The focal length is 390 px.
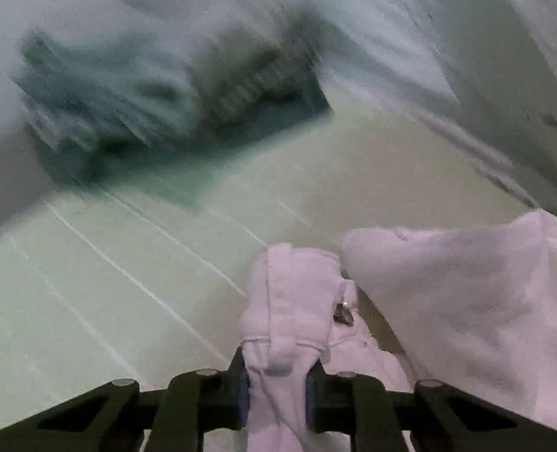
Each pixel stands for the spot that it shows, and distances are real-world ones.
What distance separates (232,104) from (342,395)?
0.258m

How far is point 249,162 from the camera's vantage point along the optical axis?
13.67 inches

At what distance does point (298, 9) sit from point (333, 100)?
0.482 feet

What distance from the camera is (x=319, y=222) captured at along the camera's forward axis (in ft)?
1.011

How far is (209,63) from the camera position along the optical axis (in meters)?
0.242

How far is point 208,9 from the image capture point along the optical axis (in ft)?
0.823

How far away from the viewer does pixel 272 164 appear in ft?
1.149

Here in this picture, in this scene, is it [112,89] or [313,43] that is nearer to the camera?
[112,89]

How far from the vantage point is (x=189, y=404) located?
0.079 m

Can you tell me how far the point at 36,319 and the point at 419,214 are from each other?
318mm

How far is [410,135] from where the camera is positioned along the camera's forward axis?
0.427 meters

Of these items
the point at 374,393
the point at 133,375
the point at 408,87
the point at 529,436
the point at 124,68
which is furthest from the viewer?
the point at 408,87

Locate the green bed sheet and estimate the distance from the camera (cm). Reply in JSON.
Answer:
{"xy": [44, 303], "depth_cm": 22.5}

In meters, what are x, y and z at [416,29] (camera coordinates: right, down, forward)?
(0.182, -0.267, 0.448)

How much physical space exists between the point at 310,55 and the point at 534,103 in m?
0.276

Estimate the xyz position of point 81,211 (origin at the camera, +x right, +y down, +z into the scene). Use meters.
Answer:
(-0.158, -0.015, 0.284)

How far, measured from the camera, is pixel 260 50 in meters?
0.292

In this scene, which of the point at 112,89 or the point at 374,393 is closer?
the point at 374,393
